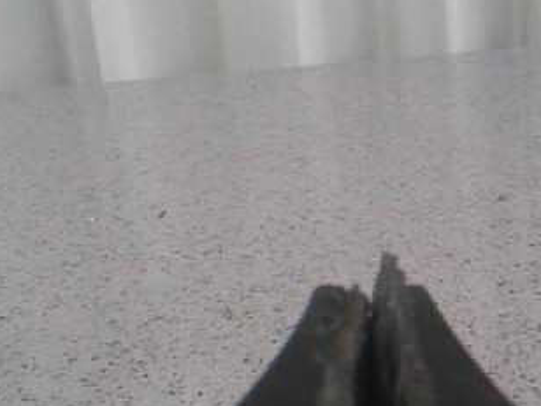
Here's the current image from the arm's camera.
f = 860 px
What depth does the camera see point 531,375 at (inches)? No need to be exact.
Approximately 11 in.
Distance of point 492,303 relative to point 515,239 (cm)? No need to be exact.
Approximately 6 cm.
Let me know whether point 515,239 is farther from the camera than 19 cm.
Yes.
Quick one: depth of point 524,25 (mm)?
Approximately 747 mm.
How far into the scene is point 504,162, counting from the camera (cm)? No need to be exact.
Approximately 48 cm.
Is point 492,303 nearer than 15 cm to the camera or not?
No.
